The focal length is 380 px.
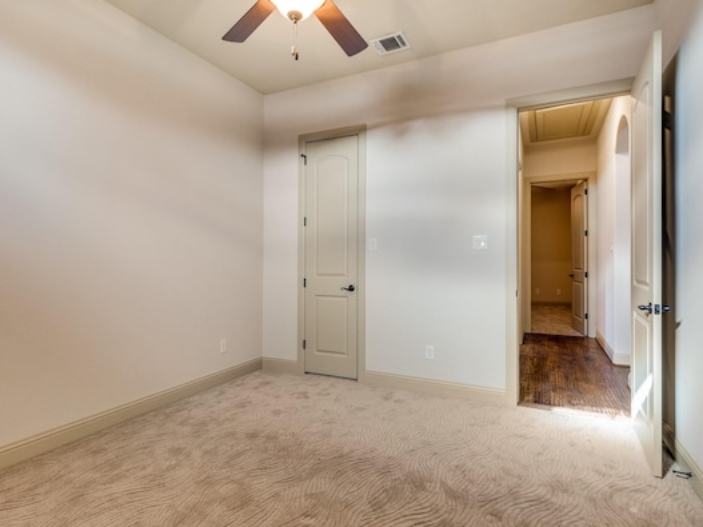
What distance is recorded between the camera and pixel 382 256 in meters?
3.58

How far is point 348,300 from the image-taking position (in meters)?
3.77

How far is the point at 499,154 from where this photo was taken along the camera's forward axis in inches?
123

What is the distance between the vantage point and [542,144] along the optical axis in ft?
20.0

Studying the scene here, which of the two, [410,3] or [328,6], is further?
[410,3]

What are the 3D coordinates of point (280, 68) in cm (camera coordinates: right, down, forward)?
(-67, -183, 362)

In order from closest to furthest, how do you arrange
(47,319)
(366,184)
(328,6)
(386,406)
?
1. (328,6)
2. (47,319)
3. (386,406)
4. (366,184)

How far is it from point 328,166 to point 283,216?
2.37 ft

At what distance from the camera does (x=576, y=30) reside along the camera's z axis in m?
2.91

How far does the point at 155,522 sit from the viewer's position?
5.48 feet

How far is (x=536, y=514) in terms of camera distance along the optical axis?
1.72 metres

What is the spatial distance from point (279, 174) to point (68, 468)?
2998 mm

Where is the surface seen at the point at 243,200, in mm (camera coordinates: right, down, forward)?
(-1097, -633, 3886)

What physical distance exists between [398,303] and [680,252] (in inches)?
79.3

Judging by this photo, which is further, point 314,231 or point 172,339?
point 314,231

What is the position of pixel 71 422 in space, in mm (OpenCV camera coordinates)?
(-1784, 1012, 2426)

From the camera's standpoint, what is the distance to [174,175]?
3151 millimetres

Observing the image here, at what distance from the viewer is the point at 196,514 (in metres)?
1.72

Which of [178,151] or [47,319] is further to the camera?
[178,151]

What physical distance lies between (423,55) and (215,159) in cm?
209

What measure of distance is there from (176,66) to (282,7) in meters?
1.71

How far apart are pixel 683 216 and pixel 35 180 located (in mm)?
3700

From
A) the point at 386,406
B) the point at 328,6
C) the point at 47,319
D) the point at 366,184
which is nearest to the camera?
the point at 328,6
